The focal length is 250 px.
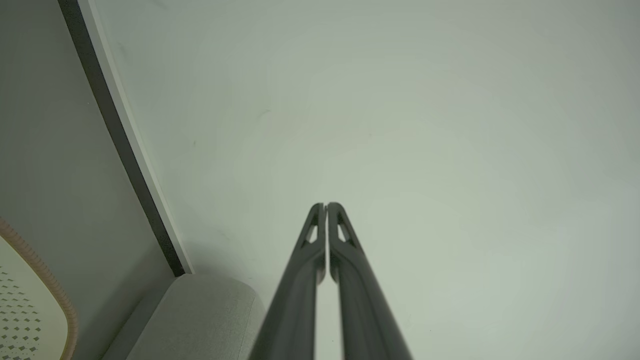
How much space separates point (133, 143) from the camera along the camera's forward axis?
1.872ft

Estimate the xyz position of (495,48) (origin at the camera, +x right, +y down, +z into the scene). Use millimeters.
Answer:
(347, -282, 471)

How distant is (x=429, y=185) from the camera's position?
0.637m

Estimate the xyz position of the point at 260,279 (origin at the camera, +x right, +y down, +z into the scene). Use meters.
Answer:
(-0.207, 0.308, 0.838)

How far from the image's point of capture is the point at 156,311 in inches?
22.45

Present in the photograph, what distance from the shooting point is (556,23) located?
0.441 meters

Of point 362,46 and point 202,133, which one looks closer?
point 362,46

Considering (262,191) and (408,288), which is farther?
(408,288)

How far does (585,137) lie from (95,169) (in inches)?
44.69

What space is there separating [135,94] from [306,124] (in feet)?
1.248

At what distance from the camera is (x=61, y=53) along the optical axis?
0.441 metres

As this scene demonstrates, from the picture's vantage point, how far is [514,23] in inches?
17.58

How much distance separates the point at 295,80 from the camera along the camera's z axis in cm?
50.9

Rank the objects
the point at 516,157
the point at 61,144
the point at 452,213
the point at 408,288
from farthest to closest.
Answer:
1. the point at 408,288
2. the point at 452,213
3. the point at 516,157
4. the point at 61,144

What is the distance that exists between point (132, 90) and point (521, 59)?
81.9 centimetres

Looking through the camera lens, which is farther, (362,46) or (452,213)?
(452,213)

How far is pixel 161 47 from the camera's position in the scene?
0.476 m

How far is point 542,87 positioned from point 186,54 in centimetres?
74.7

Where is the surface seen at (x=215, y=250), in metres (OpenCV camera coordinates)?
(-0.329, 0.189, 0.766)

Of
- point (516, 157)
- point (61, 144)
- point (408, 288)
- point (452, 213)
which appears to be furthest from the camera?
point (408, 288)

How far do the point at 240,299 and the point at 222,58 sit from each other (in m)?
0.567

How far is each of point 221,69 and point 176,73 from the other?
0.096m

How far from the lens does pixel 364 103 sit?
53.3 centimetres
